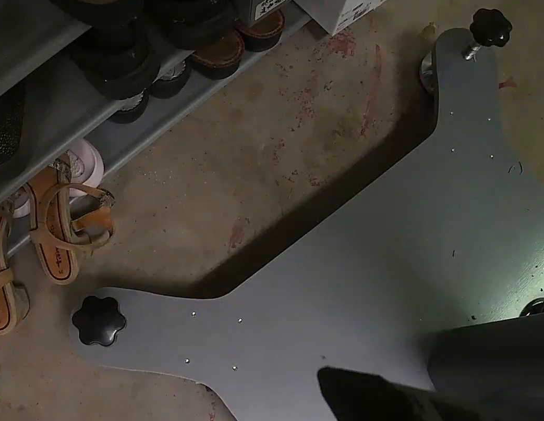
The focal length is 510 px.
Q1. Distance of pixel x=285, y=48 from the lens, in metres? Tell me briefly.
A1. The camera sees pixel x=285, y=48 at a depth of 0.844 m.

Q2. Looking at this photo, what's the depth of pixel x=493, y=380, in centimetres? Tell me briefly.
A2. The z-distance from the camera to pixel x=493, y=380 is 53.1 cm.

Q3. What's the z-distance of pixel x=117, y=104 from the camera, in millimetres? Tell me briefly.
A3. Along the camera's viewing axis, pixel x=117, y=104 is 546 mm out.

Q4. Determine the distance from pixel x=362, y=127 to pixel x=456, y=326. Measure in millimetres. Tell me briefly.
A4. Measured in 3D, the distance from pixel x=362, y=127 to pixel x=456, y=326 is 327 mm.

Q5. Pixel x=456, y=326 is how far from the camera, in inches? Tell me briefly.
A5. From the viewpoint of this photo, pixel x=456, y=326 is 26.7 in away.

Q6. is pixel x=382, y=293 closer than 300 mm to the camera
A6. no

